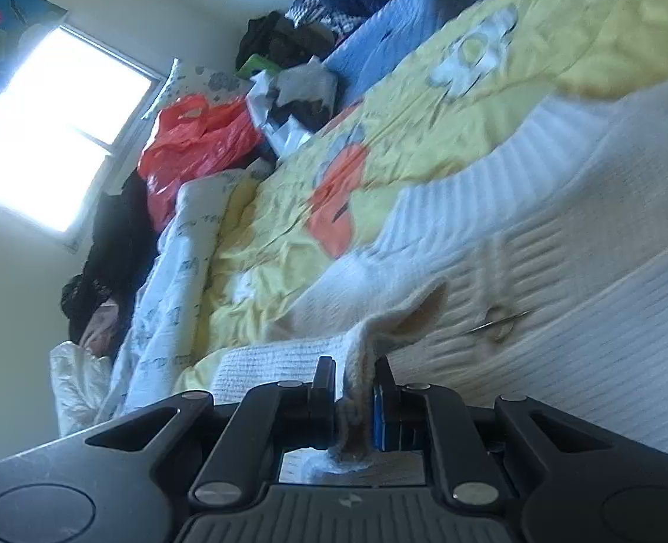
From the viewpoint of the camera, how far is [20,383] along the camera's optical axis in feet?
5.331

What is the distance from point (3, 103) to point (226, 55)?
137.3 cm

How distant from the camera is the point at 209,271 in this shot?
0.597 metres

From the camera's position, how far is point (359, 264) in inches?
12.31

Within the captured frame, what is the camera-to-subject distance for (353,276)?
31.3 cm

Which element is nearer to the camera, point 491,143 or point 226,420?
point 226,420

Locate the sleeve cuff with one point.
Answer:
[395,322]

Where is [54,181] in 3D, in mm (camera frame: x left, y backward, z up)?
(1416, -1859, 445)

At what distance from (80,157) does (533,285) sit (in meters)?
2.321

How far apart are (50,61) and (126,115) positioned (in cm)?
58.9

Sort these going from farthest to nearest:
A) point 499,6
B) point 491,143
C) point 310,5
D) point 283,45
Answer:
point 283,45, point 310,5, point 499,6, point 491,143

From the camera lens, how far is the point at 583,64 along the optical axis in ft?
0.685

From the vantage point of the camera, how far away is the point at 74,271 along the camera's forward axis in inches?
73.44

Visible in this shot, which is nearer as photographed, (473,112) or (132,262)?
(473,112)

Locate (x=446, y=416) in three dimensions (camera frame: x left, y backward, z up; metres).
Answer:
(-0.022, -0.081, -0.029)

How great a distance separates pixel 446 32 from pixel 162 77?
7.468 feet

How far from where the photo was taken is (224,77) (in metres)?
2.015

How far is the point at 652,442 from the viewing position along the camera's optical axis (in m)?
0.111
